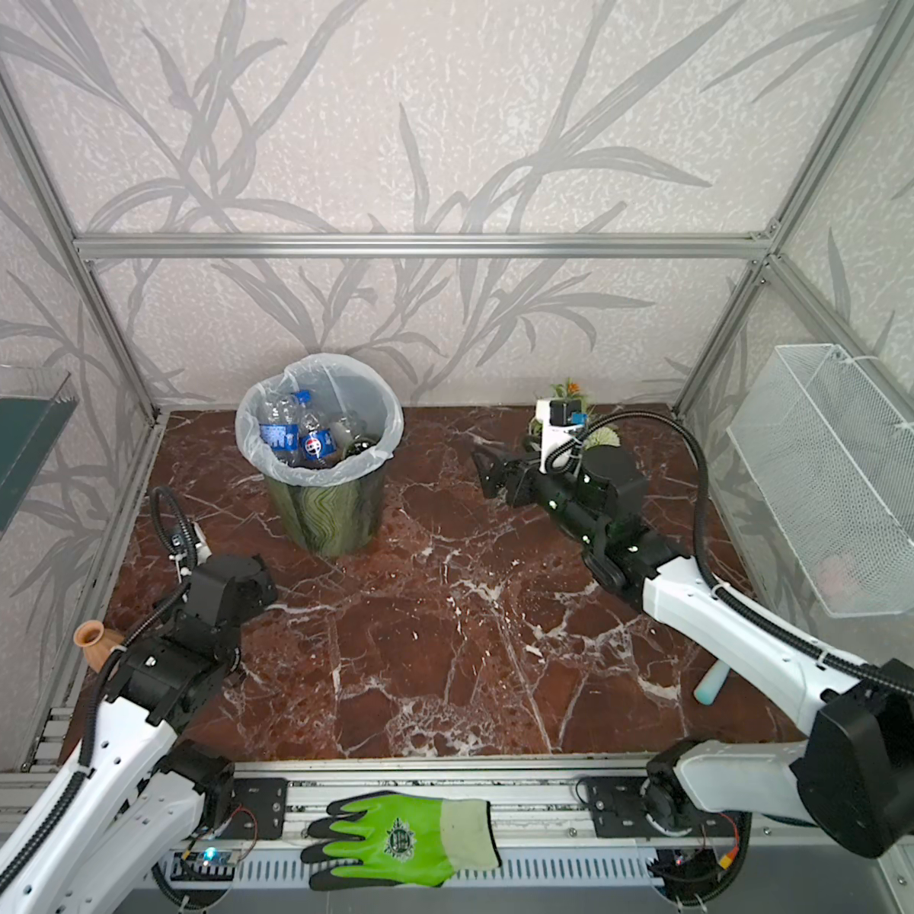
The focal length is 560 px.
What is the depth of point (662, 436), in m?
1.188
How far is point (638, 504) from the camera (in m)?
0.602
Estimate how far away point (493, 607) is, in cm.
93.8
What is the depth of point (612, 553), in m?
0.607
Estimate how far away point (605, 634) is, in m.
0.911
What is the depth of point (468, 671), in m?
0.870
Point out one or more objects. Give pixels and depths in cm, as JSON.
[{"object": "blue cap pepsi bottle", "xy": [317, 445], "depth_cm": 91.7}, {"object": "green wood-pattern trash bin", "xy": [337, 520], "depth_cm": 90.4}, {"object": "clear plastic bin liner", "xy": [338, 384], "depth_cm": 94.6}]
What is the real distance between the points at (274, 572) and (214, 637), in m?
0.431
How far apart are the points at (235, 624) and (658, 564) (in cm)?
44.4
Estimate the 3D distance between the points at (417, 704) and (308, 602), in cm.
24.5
